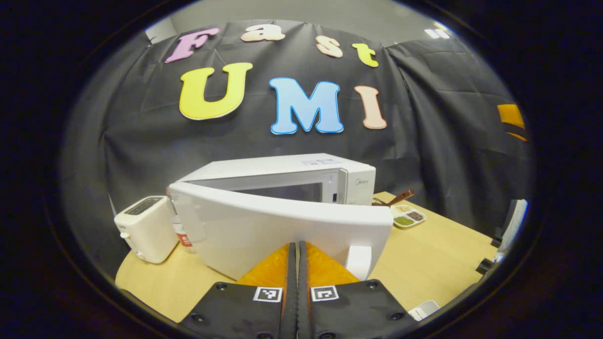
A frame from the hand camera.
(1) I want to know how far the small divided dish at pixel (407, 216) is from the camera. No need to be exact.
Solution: 20 inches
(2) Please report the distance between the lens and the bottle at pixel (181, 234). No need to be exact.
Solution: 12 inches
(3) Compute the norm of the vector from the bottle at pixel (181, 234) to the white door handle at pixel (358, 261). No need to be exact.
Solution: 18 inches
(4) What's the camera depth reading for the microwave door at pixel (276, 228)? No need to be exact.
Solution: 6 inches
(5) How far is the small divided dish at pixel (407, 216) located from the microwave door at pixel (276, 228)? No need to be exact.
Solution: 24 inches
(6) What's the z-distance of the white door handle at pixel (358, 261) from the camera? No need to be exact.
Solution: 4 inches
